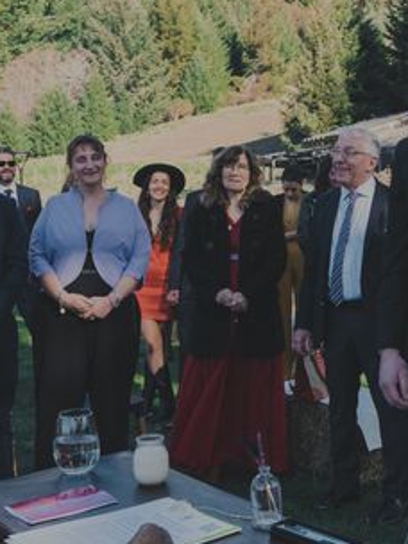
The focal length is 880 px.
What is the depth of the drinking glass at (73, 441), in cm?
307.0
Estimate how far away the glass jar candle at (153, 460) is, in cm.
300.2
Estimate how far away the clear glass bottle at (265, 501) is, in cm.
264.1
